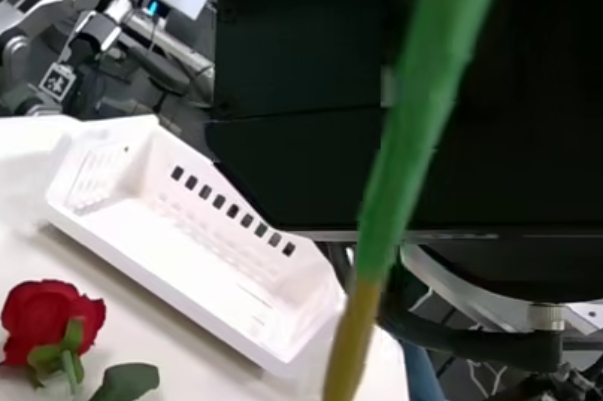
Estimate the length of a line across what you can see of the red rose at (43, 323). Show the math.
Physical size ≈ 7.9 cm
Edges: (2, 323), (102, 323)
Size in the image = 102 - 2 = 100 px
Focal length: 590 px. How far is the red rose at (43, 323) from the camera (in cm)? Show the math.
Distance from the camera = focal length * physical size / size in the image = 590 * 7.9 / 100 = 46.6 cm
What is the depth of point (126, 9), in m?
2.027
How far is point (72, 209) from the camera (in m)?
0.720
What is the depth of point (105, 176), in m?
0.775
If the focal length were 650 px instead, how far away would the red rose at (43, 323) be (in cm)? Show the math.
Distance from the camera = focal length * physical size / size in the image = 650 * 7.9 / 100 = 51.4 cm
